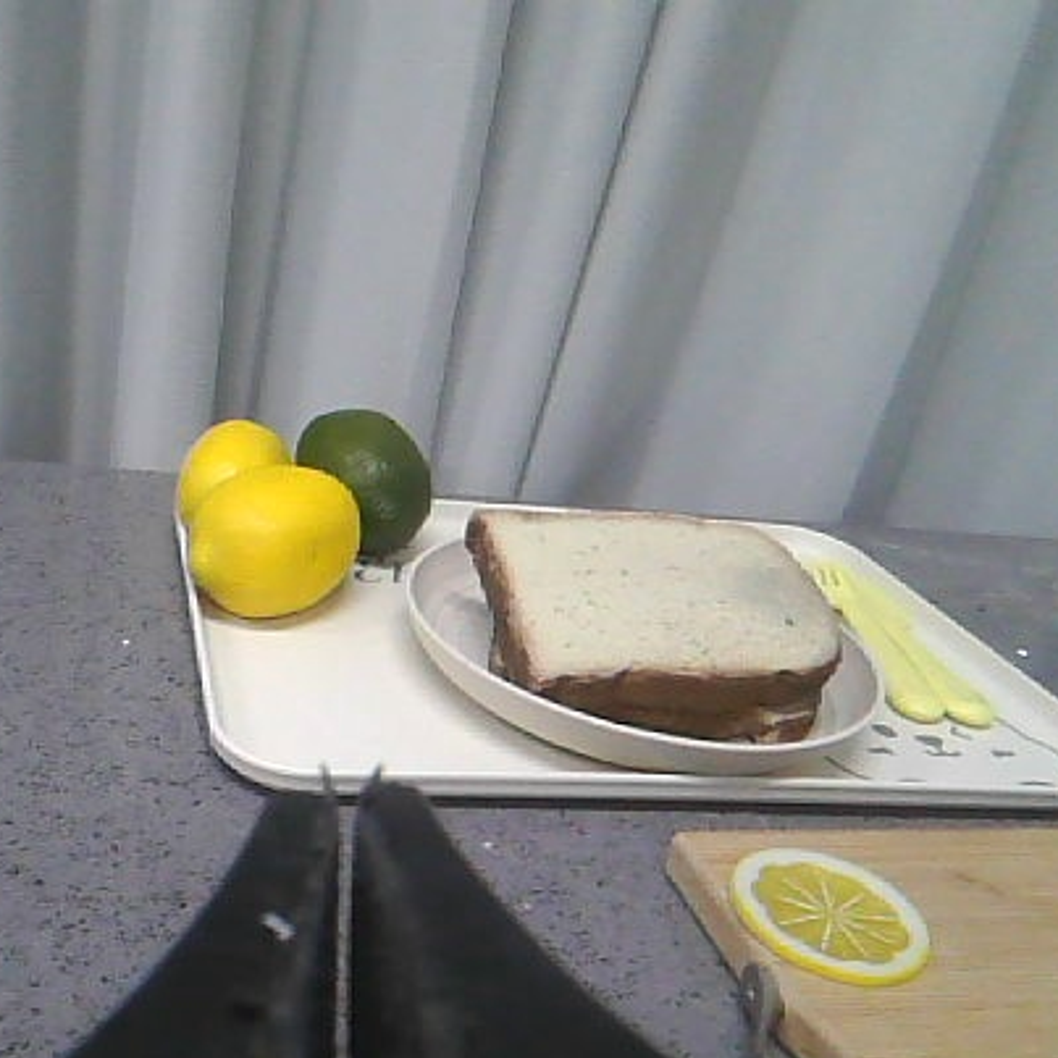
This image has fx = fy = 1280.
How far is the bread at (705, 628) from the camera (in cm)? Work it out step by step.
Physical span ≈ 13.9 cm
Edges: (485, 597), (839, 647)
Apparent span = √((839 - 485)² + (647 - 597)²) = 358 px
Depth = focal length · physical span / apparent span = 1280 · 13.9 / 358 = 49.7 cm
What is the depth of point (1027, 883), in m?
0.429
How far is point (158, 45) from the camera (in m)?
0.634
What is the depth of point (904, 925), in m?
0.393
